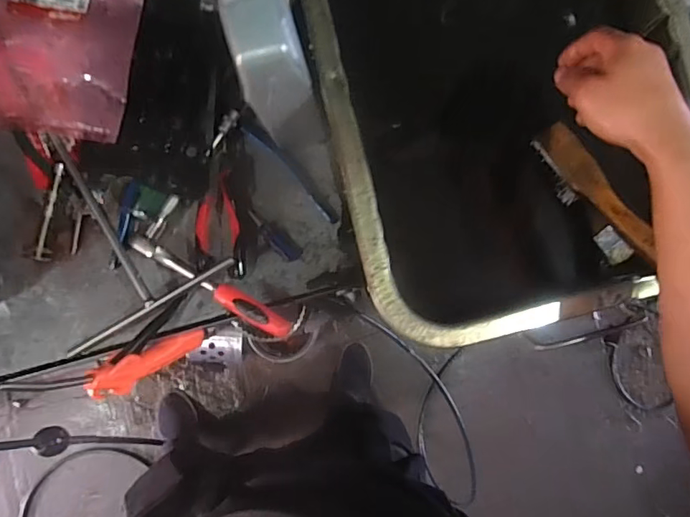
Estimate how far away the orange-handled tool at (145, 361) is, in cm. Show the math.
Edges: (85, 389), (205, 336)
True span parallel to the image plane ≈ 14.1 cm
Span in pixels = √((205 - 85)² + (389 - 336)²) = 131 px
Focal length ≈ 490 px
Depth = focal length × true span / span in pixels = 490 × 14.1 / 131 = 52.7 cm
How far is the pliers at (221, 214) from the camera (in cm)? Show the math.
Edges: (221, 133), (237, 276)
True span parallel to the image plane ≈ 15.8 cm
Span in pixels = √((237 - 221)² + (276 - 133)²) = 144 px
Depth = focal length × true span / span in pixels = 490 × 15.8 / 144 = 53.8 cm
